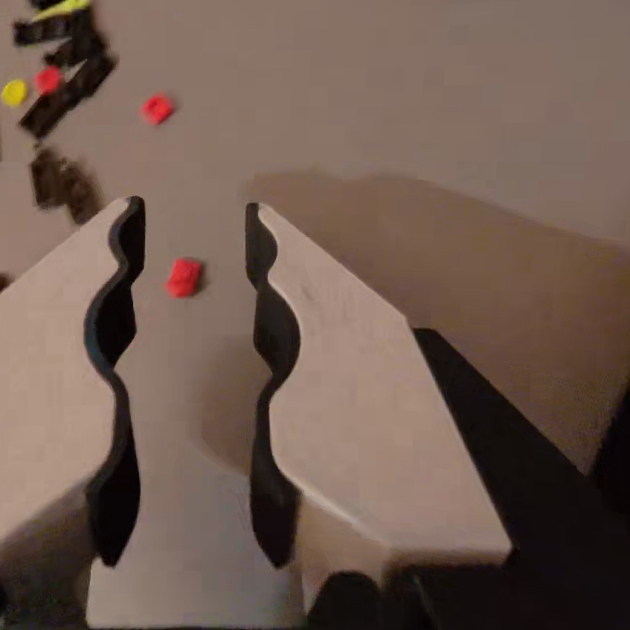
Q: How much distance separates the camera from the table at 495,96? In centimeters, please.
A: I'd say 19.2cm.
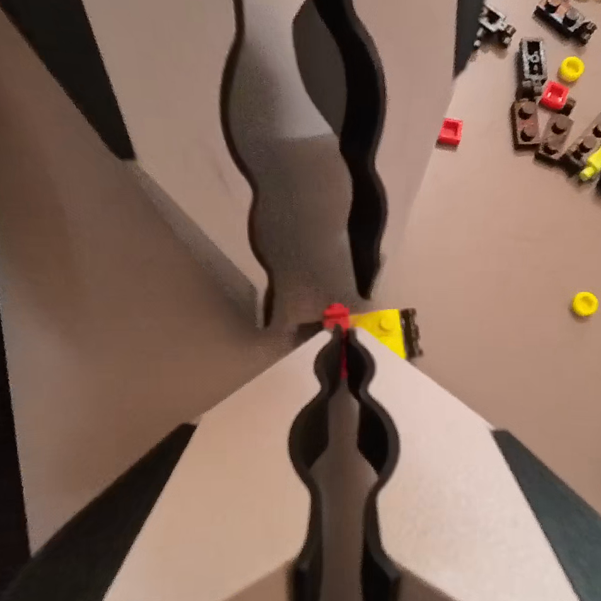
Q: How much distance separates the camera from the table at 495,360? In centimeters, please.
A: I'd say 16.4cm.
